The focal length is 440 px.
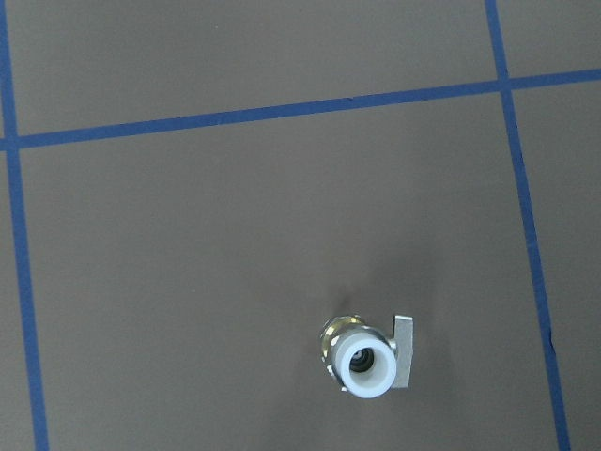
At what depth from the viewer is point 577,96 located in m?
0.378

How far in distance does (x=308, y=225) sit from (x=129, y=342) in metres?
0.167

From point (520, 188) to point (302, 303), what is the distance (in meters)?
0.208

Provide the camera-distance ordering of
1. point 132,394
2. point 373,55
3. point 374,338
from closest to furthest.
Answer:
point 374,338
point 132,394
point 373,55

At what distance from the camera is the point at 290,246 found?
1.155ft

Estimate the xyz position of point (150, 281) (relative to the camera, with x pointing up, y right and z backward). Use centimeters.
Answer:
(-4.2, -11.8, -34.3)

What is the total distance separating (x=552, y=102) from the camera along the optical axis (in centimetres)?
37.6

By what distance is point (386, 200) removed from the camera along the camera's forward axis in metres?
0.360

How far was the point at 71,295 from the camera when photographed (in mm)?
338

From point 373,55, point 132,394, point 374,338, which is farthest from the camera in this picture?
point 373,55

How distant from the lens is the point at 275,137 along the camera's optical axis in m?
0.356

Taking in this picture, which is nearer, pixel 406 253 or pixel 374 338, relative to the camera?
pixel 374 338

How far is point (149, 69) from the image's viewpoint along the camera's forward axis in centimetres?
35.1

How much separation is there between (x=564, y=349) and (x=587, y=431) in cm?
7.1

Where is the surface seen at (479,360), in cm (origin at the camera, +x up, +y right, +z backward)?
(-10.9, 14.7, -35.8)

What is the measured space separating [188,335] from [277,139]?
17.2cm

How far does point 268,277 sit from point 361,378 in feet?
0.382

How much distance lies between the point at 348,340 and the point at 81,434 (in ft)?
0.746

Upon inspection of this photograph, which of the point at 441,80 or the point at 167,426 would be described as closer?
the point at 167,426

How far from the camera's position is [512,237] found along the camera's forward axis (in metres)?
0.366

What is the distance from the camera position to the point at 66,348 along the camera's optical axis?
33.6 cm

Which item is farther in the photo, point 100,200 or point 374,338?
point 100,200

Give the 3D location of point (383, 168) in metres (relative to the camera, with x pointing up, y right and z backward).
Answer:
(0.049, 0.069, -0.361)
